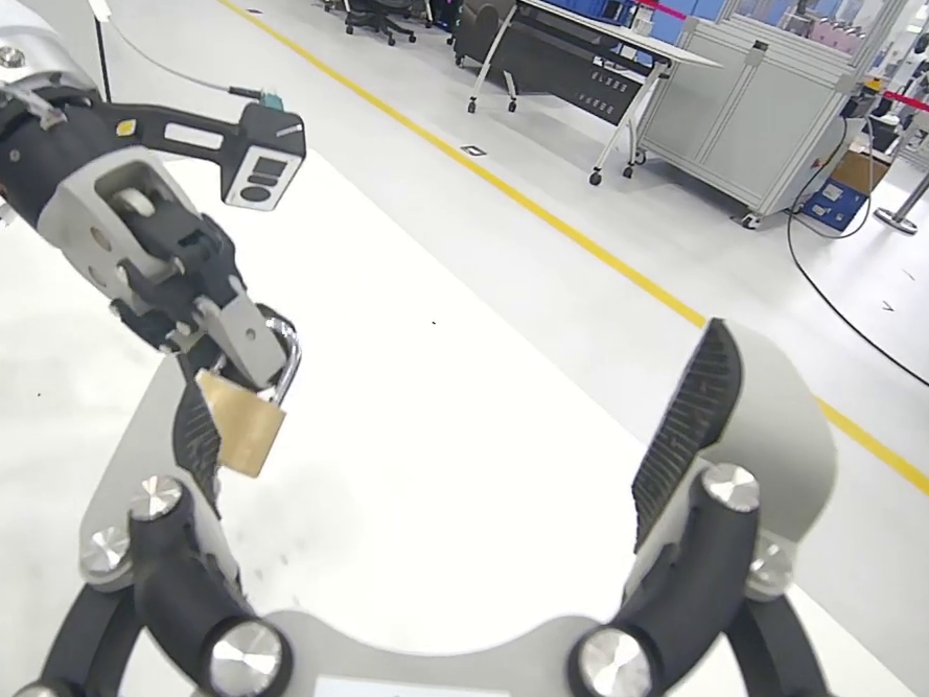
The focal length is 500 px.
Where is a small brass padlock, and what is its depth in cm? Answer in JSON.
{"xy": [247, 419], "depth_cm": 22.6}
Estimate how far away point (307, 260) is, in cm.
56.5
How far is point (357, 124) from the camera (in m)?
2.878
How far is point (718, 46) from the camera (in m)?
2.728
